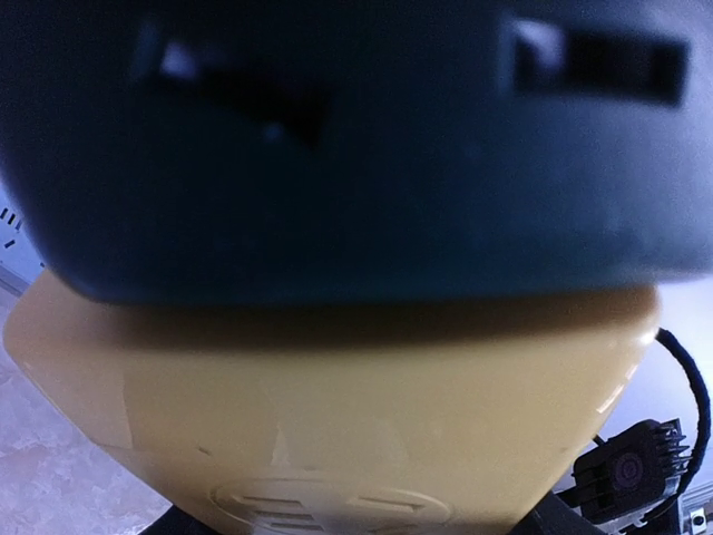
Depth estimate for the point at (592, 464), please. 5.3 inches
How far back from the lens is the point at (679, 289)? 23.6 inches
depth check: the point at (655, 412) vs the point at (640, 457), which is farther the point at (655, 412)
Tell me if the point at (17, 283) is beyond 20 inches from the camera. no
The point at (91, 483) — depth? 7.6 inches
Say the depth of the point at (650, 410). 24.3 inches
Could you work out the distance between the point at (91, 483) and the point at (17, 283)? 5.4 inches
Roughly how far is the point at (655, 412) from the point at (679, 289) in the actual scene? 10.1 inches
